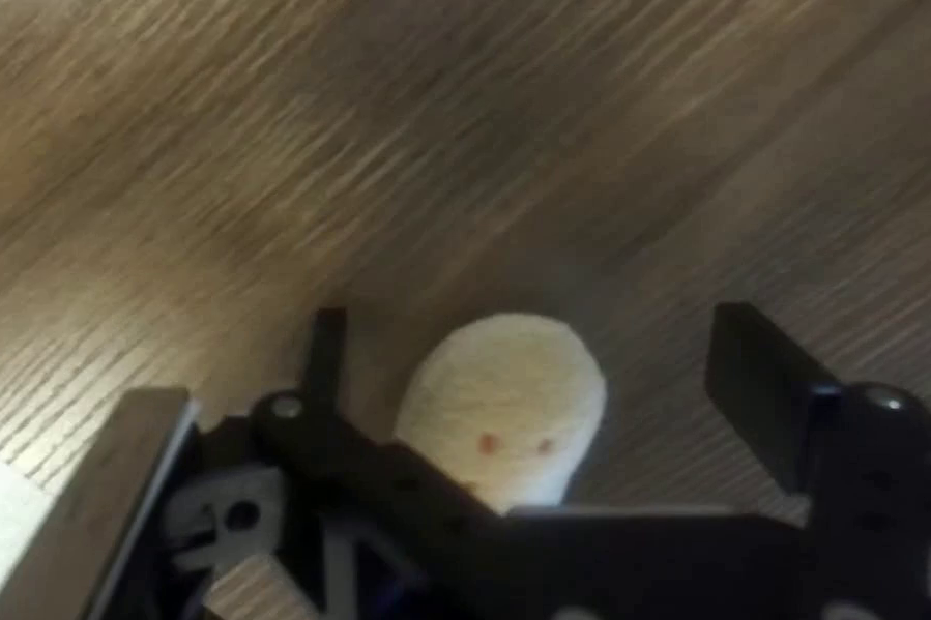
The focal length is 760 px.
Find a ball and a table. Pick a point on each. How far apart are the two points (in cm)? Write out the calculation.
Ball: at (508, 402), depth ≈ 15.4 cm
Table: at (836, 142), depth ≈ 15.4 cm
Gap in the image plane ≈ 8.5 cm
Depth gap = 15.4 - 15.4 = 0.0 cm
Straight-line distance = √(gap in the image plane² + depth gap²) = √(8.5² + 0.0²) = 8.5 cm
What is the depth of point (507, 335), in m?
0.159
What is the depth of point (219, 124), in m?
0.148
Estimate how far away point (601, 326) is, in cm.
16.9
